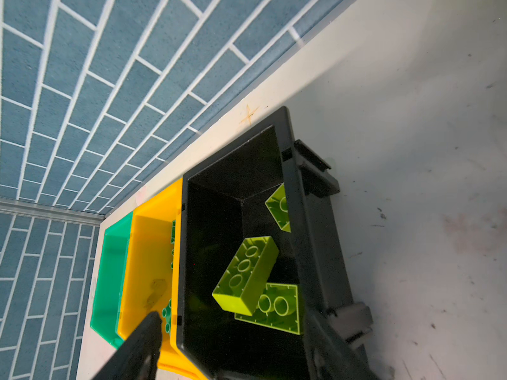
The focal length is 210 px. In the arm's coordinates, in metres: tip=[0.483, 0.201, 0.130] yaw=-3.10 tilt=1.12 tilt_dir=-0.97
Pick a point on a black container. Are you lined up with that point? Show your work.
Black container: at (230, 184)
Going straight down, the gripper lands at: (334, 310)
Gap right in the picture ≈ -0.064 m
Gap up in the picture ≈ 0.111 m
Picture right, in the arm's axes = (cos(yaw), sin(yaw)) = (cos(-3.10), sin(-3.10)) = (-0.999, -0.042)
Picture up, in the arm's axes = (-sin(yaw), cos(yaw)) = (0.042, -0.999)
Move = gap right × picture right + gap up × picture up = -0.064 × (-0.999, -0.042) + 0.111 × (0.042, -0.999) = (0.069, -0.108) m
Target = tip + move = (0.483, 0.201) + (0.069, -0.108) = (0.552, 0.093) m
Length of the move = √(0.069² + (-0.108)²) = 0.128 m
Lined up (within 0.02 m)? 0.128 ≥ 0.02, so no
